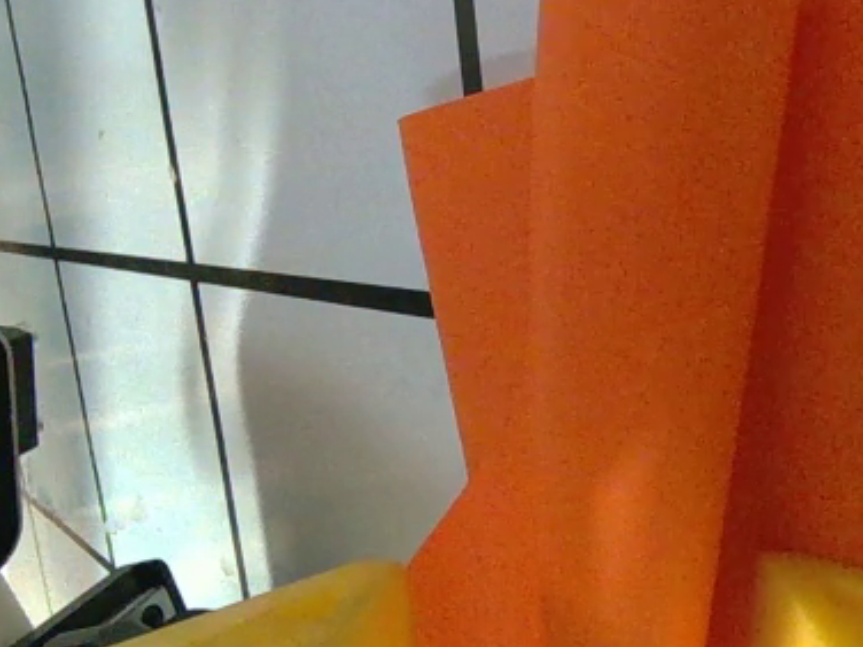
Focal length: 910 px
Expressed in the hand's own frame, the displacement to the orange paper located at column 611, row 214 is 3 mm right, 41 mm up and 7 mm forward.
